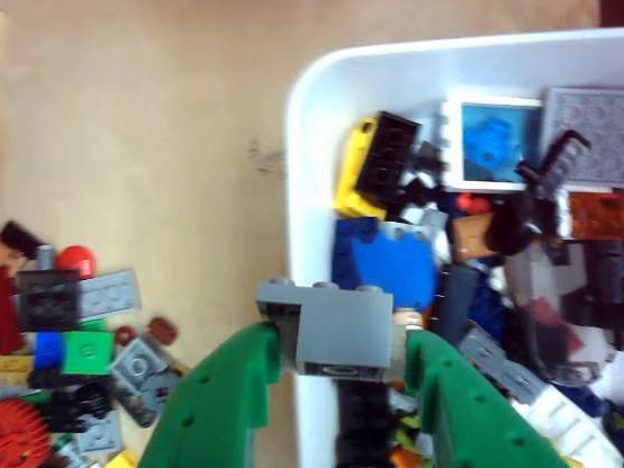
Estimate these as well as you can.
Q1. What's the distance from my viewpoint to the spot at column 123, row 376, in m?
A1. 0.245

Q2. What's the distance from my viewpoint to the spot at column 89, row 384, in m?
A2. 0.246

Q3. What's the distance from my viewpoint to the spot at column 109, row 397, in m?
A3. 0.247

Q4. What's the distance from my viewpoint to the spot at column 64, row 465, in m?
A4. 0.247

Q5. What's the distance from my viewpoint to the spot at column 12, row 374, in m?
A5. 0.246

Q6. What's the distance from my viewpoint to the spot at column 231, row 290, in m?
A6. 0.254

